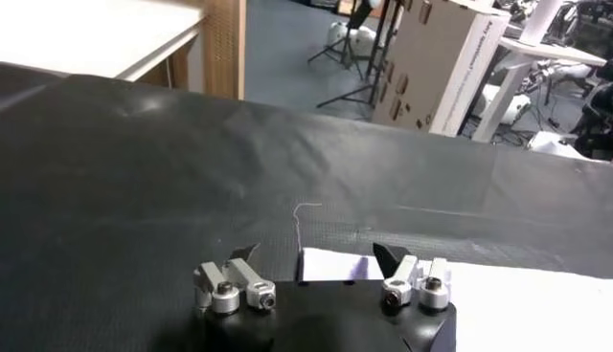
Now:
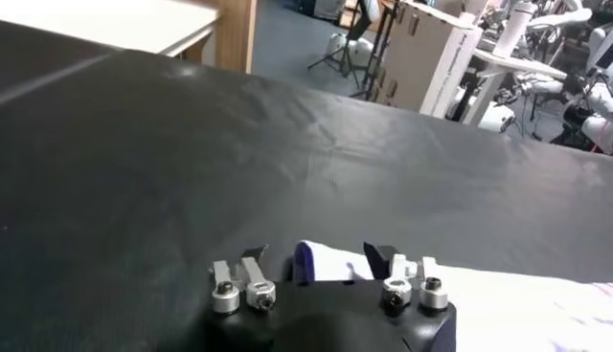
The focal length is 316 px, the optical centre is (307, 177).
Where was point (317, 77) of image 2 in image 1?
[318, 70]
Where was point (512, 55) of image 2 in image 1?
[542, 41]
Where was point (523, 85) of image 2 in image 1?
[544, 71]
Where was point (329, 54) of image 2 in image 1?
[329, 45]
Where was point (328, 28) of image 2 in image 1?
[326, 16]
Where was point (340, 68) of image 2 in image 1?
[342, 59]
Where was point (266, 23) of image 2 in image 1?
[262, 15]
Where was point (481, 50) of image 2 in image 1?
[506, 38]
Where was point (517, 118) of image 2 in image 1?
[533, 104]
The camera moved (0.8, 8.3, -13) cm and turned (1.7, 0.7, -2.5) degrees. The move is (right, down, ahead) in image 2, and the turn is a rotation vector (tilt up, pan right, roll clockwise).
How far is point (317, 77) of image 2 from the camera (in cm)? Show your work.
Same point in image 1: (318, 70)
Lens distortion: small
Without the rotation = (318, 70) rotated by (-1.7, -0.7, 2.5) degrees = (318, 81)
Shift in y = 81 - 77 = 4 px, too small to triangulate
Depth ≈ 311.8 cm
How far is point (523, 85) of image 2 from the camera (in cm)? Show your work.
Same point in image 1: (544, 71)
Lens distortion: small
Without the rotation = (544, 71) rotated by (-1.7, -0.7, 2.5) degrees = (540, 92)
Shift in x = 540 - 523 = 17 px
Pixels from centre = 540 - 307 = 233 px
Depth = (focal length * move right - pixels from centre * move ahead) / shift = (316 * 0.8 - 233 * (-13)) / 17 = (252.8 - (-3029)) / 17 = 3281.8 / 17 = 193.0 cm
